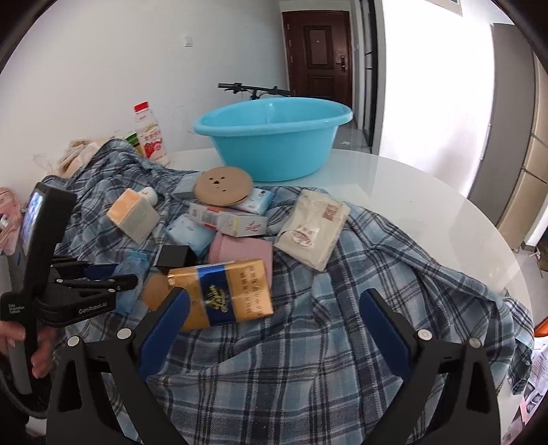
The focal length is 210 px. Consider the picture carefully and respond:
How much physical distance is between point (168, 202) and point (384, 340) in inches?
13.81

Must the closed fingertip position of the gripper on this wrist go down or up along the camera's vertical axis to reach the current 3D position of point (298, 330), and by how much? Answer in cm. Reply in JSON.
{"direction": "down", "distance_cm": 4.6}

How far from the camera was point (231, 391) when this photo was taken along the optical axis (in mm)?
131

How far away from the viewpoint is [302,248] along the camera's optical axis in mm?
204

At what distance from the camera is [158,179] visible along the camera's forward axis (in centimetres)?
37.1

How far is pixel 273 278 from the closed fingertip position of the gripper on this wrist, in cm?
8.9

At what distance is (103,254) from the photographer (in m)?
0.236

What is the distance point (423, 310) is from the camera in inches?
5.91

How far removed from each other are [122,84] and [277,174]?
92.4cm

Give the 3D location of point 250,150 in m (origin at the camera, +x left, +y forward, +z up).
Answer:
(0.034, 0.290, 0.114)

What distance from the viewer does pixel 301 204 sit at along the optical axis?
0.718ft

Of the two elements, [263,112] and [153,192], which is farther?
[263,112]

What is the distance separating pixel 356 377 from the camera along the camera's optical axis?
0.130 meters

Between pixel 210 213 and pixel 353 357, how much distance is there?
20.4 cm

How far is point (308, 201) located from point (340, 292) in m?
0.097

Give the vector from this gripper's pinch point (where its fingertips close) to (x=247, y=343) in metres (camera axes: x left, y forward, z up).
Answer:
(0.023, 0.030, -0.061)

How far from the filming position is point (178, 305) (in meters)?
0.092

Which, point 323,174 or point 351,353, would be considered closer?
point 351,353

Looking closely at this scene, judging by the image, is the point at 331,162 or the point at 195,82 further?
the point at 195,82

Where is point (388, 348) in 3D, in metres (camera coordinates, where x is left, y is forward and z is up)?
(-0.049, 0.069, -0.051)

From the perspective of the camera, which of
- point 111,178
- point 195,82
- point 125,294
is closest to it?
point 125,294

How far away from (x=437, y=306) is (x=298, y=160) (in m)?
0.272

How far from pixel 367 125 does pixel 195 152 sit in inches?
102.60

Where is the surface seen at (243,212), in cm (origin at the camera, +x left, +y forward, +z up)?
(3.8, 26.8, 2.2)

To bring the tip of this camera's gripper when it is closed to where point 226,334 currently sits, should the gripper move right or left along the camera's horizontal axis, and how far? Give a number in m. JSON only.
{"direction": "left", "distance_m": 0.043}

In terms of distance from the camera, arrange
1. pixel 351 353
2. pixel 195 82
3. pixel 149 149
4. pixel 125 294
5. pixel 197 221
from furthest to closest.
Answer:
pixel 195 82 → pixel 149 149 → pixel 197 221 → pixel 125 294 → pixel 351 353

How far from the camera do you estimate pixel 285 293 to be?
0.664ft
